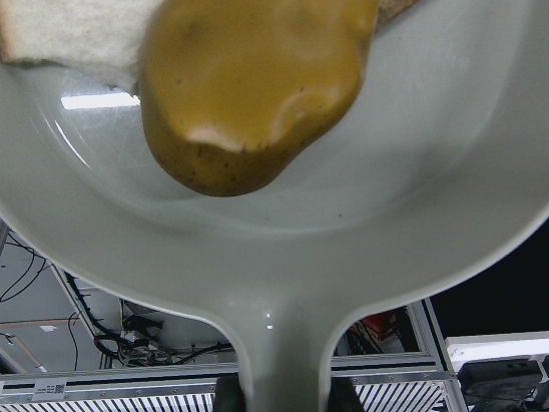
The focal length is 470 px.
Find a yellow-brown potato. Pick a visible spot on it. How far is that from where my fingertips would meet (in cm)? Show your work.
Where the fingertips would meet: at (284, 408), depth ≈ 16.0 cm
Yellow-brown potato: at (246, 79), depth ≈ 14.8 cm
Forward = object depth − fingertip depth = 14.8 − 16.0 = -1.2 cm
Right of the fingertips ≈ -1.3 cm
Down from the fingertips ≈ -10.9 cm
Distance = √(forward² + right² + down²) = √((-1.2)² + (-1.3)² + (-10.9)²) = 11.0 cm
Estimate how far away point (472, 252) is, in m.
0.163
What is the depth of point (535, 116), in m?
0.177
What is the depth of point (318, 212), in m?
0.207
